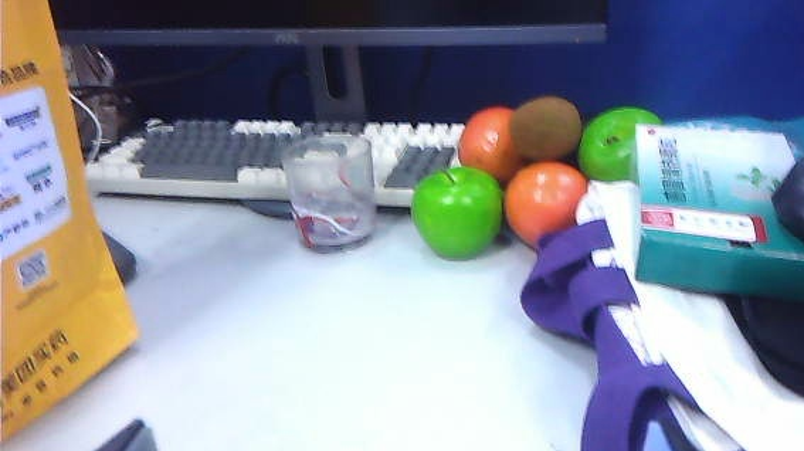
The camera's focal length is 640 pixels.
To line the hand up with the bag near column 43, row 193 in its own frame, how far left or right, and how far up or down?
24.4 cm to the left / 12.6 cm down
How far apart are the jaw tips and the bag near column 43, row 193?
about 37.4 cm
